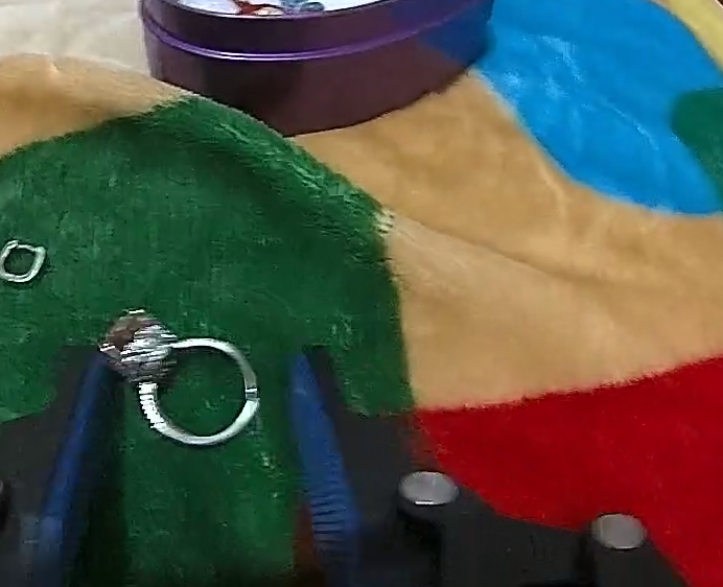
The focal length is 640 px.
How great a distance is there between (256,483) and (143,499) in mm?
20

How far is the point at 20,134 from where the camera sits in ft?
0.461

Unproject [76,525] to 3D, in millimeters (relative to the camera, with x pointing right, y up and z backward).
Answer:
(-36, -32, -77)

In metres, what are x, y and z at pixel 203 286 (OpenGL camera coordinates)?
(-0.031, 0.001, -0.126)

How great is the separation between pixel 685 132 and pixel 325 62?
0.114 m

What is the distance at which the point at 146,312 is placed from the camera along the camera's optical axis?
11.9 cm

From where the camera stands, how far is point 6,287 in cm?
11.9

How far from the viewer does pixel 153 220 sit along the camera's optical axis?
0.432ft

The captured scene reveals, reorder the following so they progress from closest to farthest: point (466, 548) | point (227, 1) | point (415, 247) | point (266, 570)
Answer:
1. point (466, 548)
2. point (266, 570)
3. point (415, 247)
4. point (227, 1)

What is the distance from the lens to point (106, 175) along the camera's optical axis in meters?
0.137

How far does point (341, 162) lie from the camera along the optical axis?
0.148m

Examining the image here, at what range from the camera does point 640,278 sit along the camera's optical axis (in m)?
0.138

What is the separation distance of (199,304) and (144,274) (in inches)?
0.53

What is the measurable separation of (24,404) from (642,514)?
0.389 ft

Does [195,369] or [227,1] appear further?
[227,1]

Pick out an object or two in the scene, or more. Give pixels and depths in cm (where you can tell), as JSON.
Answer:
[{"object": "colourful blanket", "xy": [577, 229], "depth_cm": 14.4}, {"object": "stone", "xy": [136, 345], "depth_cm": 11.4}, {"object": "purple heart-shaped tin", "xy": [321, 20], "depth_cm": 13.2}, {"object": "small square silver ring", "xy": [20, 262]}]

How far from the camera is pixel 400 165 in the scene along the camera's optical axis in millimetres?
150

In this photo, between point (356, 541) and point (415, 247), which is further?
point (415, 247)
